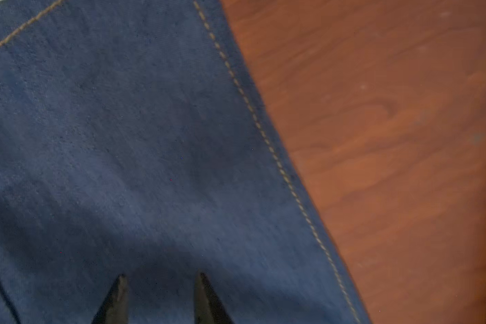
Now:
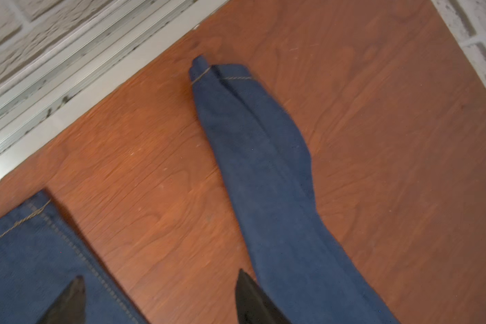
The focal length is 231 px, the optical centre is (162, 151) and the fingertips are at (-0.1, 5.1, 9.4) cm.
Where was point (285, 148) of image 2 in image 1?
out of view
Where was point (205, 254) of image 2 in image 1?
[441, 199]
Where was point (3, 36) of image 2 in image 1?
out of view
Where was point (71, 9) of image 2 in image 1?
out of view
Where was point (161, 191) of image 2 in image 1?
[417, 62]
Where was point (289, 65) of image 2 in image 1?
out of view
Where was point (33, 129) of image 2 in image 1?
out of view
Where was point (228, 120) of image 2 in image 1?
out of view
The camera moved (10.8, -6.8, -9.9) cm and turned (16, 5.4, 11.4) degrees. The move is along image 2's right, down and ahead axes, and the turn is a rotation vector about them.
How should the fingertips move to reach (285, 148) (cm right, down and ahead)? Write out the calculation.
In image 1: out of view, so can't triangulate
Depth by eye: about 25.6 cm
Right of the camera = (x - centre x) * depth / focal length = (285 - 162) * 25.6 / 231 = 13.6 cm
Down from the camera = (y - centre y) * depth / focal length = (148 - 151) * 25.6 / 231 = -0.3 cm
From the fingertips = (right, down, depth) - fingertips = (13.6, -0.3, 25.6) - (-0.1, 5.1, 9.4) = (13.7, -5.4, 16.2) cm
Between the fingers? no
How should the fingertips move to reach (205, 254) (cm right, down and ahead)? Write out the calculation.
In image 1: (441, 199)
Lens distortion: small
Without the rotation = (441, 199) rotated by (-16, -5.4, -11.4) degrees = (417, 208)
Parallax in x = 417 - 205 = 212 px
Pixels from centre = 417 - 162 = 255 px
Depth = (focal length * move right - pixels from centre * move ahead) / parallax = (231 * 10.8 - 255 * (-9.9)) / 212 = (2494.8 - (-2524.5)) / 212 = 5019.3 / 212 = 23.7 cm
Right of the camera: about 4.4 cm
Down from the camera: about 9.9 cm
From the fingertips = (right, down, depth) - fingertips = (4.4, 9.9, 23.7) - (-0.1, 5.1, 9.4) = (4.5, 4.8, 14.3) cm
Between the fingers? no
